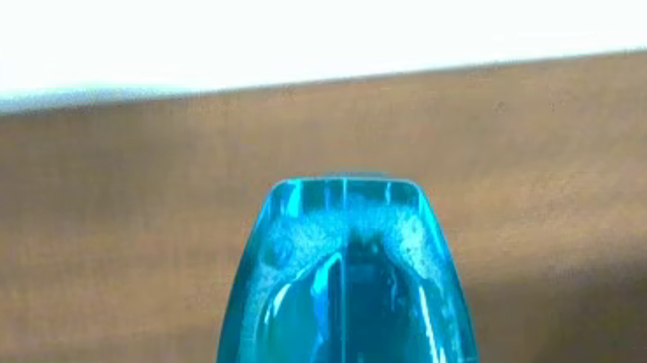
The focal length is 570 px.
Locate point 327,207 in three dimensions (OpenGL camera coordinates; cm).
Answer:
(0.1, -0.4, -8.5)

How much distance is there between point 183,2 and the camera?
1.032 feet

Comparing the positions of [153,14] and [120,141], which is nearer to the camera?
[153,14]

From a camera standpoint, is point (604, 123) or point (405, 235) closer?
point (405, 235)

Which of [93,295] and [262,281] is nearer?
[262,281]

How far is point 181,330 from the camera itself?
33.5cm

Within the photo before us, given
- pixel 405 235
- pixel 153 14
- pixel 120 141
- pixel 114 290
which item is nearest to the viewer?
pixel 405 235

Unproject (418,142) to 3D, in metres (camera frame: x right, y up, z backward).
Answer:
(0.063, 0.025, -0.373)

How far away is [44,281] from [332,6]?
0.232 m

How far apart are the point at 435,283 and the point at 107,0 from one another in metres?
0.281

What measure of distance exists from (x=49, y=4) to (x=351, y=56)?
0.176m

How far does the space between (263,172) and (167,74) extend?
0.087 metres

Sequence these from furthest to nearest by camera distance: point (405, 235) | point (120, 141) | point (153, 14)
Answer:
point (120, 141) > point (153, 14) > point (405, 235)

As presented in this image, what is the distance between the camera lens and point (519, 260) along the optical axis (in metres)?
0.351

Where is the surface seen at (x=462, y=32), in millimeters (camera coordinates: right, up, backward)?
(91, 97, -371)

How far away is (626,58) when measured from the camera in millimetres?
405

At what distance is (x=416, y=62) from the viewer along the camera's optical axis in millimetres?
394

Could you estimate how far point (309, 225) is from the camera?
8.4 centimetres

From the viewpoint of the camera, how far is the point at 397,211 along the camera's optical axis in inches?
3.33

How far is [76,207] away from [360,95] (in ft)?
0.632

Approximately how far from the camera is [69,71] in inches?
13.95

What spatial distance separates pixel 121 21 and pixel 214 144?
0.091 meters

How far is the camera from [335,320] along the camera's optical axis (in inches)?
3.04
